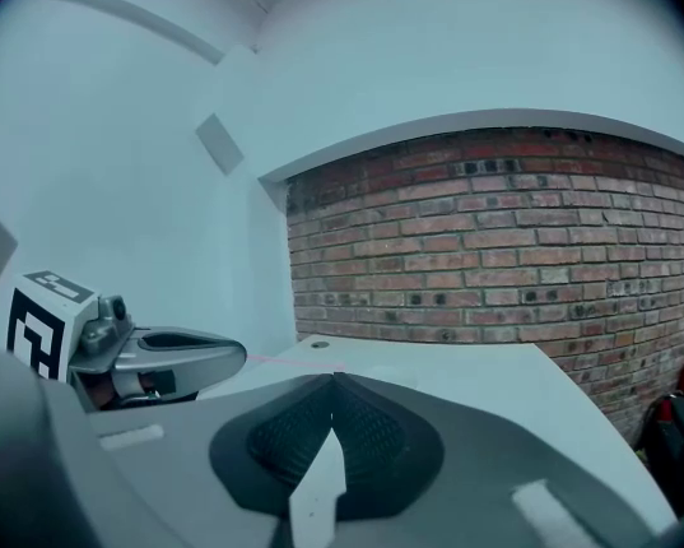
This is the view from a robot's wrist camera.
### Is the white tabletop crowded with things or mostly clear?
The part of the tabletop that can be seen is mostly clear.

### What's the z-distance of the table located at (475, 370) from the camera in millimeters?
389

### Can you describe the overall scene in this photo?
The view looks over a dark and grey gripper toward a white table in a room with pale walls and a section of exposed brick. Another grey gripper-like device, with a black-and-white square marker attached, is at the left. Something red and black is partly visible at the right edge.

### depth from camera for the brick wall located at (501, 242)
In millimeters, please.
487

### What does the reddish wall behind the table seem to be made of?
It seems to be made of bricks with mortar between them.

